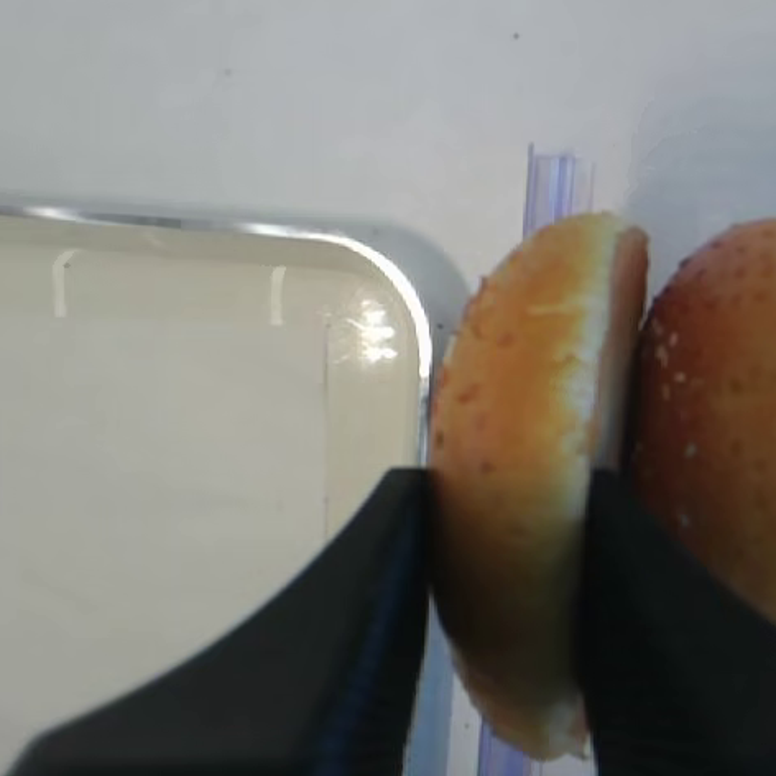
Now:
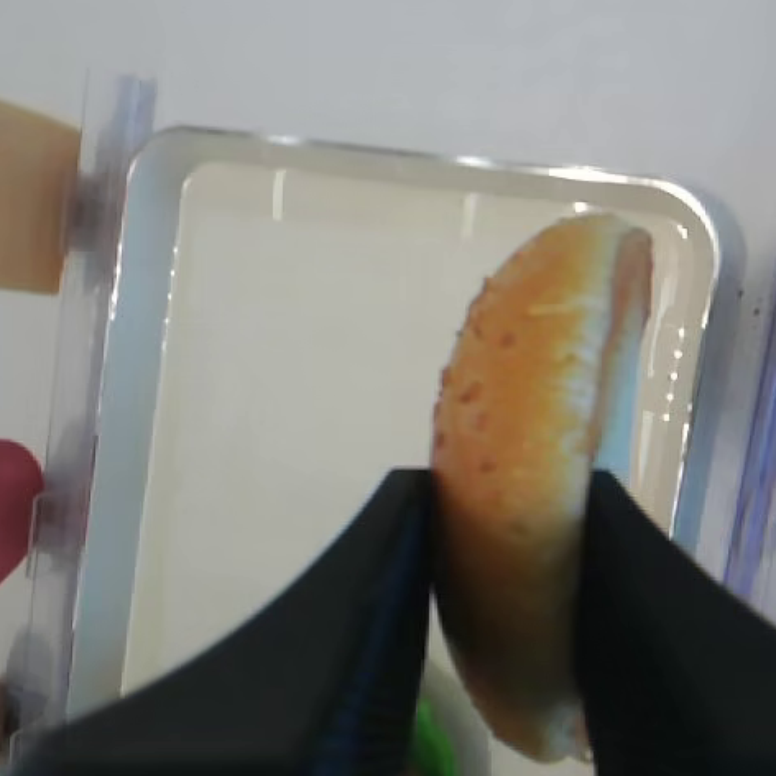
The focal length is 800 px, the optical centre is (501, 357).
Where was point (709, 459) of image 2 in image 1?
hidden
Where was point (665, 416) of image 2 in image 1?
hidden
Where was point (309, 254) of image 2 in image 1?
out of view
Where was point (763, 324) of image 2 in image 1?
hidden
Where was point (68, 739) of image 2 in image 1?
on the gripper
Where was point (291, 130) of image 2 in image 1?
out of view
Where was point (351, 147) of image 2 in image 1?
out of view
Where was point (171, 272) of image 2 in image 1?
out of view
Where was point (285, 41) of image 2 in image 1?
out of view
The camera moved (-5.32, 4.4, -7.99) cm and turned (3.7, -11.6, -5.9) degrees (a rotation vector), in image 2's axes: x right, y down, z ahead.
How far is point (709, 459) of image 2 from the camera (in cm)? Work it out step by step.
Match in image 1: hidden, so can't triangulate
Depth by eye ~ 30.0 cm
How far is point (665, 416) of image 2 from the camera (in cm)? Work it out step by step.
Match in image 1: hidden, so can't triangulate
Depth by eye ~ 30.1 cm
